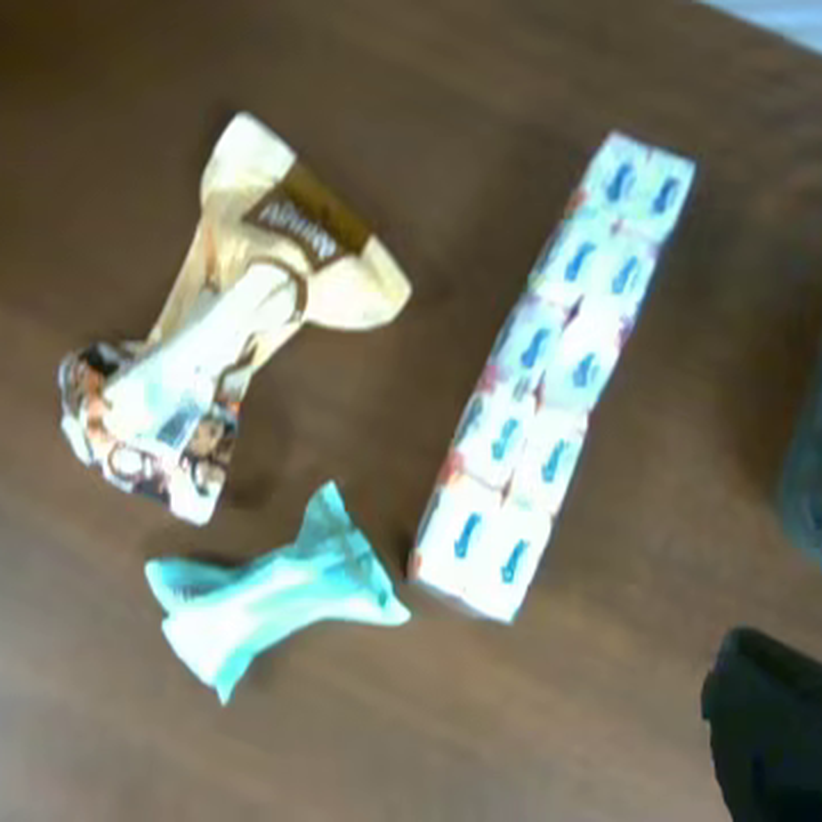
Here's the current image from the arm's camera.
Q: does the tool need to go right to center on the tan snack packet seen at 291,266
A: No
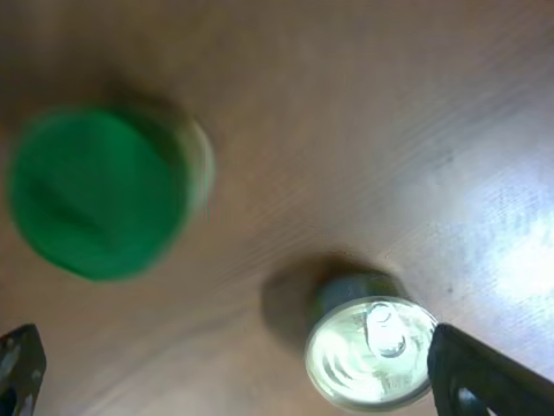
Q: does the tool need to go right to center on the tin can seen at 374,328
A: Yes
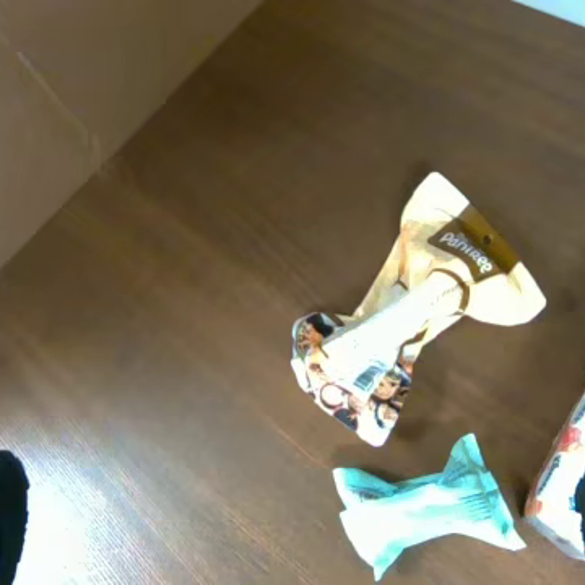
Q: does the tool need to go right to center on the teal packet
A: Yes
